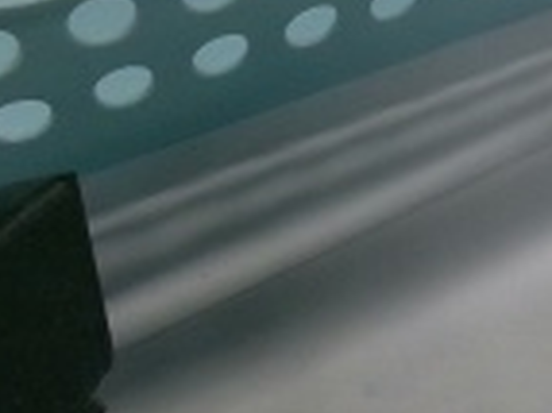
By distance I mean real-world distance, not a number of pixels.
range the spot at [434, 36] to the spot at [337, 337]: 6.1 centimetres
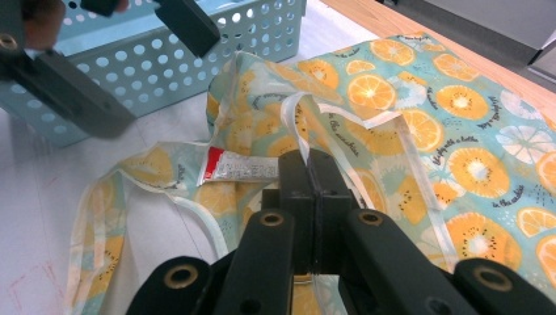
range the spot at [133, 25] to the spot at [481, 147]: 42.9 centimetres
